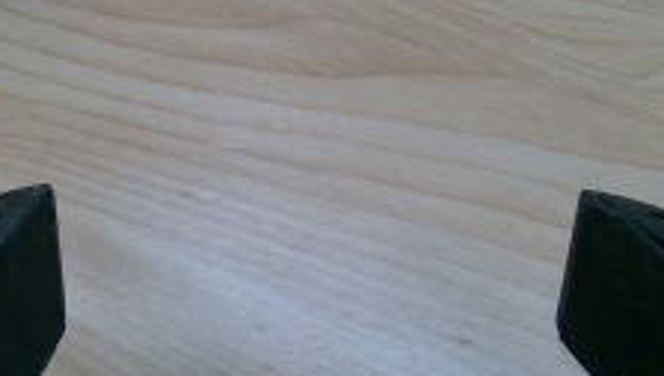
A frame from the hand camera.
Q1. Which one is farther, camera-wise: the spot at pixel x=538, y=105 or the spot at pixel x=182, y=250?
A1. It would be the spot at pixel x=538, y=105.

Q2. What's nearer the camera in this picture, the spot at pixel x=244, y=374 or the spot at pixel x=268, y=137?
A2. Closer: the spot at pixel x=244, y=374

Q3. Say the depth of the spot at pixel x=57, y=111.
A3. 6.2 inches or so.

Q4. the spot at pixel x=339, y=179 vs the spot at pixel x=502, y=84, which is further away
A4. The spot at pixel x=502, y=84 is farther.

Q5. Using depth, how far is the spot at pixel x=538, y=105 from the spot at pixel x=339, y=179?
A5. Roughly 2.3 inches.

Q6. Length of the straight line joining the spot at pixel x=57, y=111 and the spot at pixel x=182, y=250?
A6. About 2.1 inches, straight-line.

